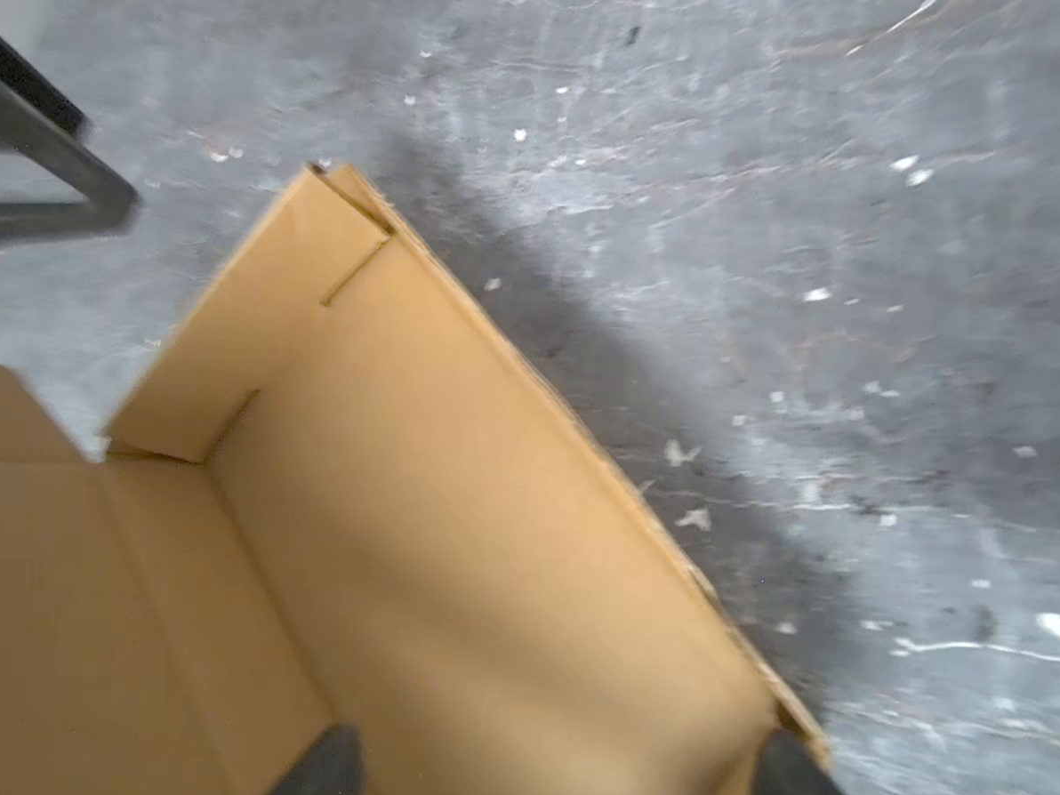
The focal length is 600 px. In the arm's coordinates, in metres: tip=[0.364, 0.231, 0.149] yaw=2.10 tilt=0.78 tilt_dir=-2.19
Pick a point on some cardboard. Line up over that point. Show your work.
Cardboard: pixel (52, 651)
Where the gripper would land: (695, 644)
Gap right in the picture ≈ -0.197 m
Gap up in the picture ≈ 0.003 m
Picture right, in the arm's axes = (cos(yaw), sin(yaw)) = (cos(2.10), sin(2.10)) = (-0.505, 0.863)
Picture up, in the arm's axes = (-sin(yaw), cos(yaw)) = (-0.863, -0.505)
Move = gap right × picture right + gap up × picture up = -0.197 × (-0.505, 0.863) + 0.003 × (-0.863, -0.505) = (0.097, -0.172) m
Goal = tip + move = (0.364, 0.231) + (0.097, -0.172) = (0.461, 0.059) m
Distance to move = √(0.097² + (-0.172)²) = 0.197 m
Lined up already (within 0.02 m)? 0.197 ≥ 0.02, so no
